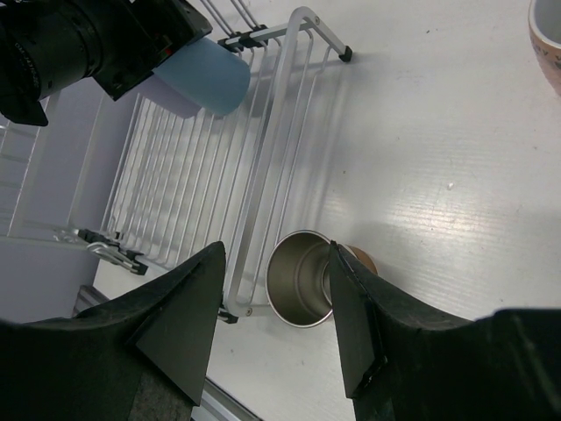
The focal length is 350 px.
Question: Which arrow key, right or left, moves a cursor on this image from the salmon-pink mug toward the light blue cup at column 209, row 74?
Answer: left

Question: A tray lid slides in from the camera's right side. Which is hidden last: the light blue cup or the salmon-pink mug?
Answer: the light blue cup

Question: Suppose the lens is sharp at the distance of the light blue cup. Is the salmon-pink mug blurry from being behind the focus or in front of the focus?
Answer: in front of the focus

